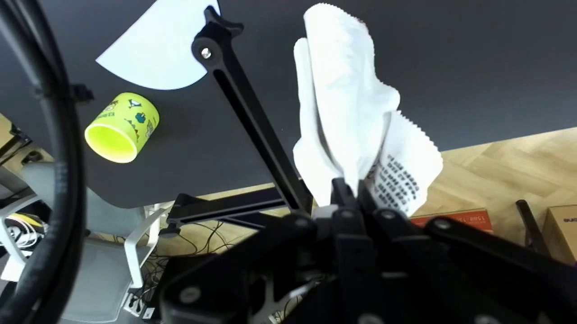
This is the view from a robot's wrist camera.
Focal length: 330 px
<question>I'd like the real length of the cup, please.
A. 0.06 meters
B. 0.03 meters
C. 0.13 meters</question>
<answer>C. 0.13 meters</answer>
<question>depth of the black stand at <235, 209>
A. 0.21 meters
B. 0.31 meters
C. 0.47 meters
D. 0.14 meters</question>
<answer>C. 0.47 meters</answer>
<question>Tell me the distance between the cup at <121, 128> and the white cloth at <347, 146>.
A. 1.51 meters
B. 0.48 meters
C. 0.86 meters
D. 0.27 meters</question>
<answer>B. 0.48 meters</answer>
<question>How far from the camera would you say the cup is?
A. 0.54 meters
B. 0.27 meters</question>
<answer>A. 0.54 meters</answer>
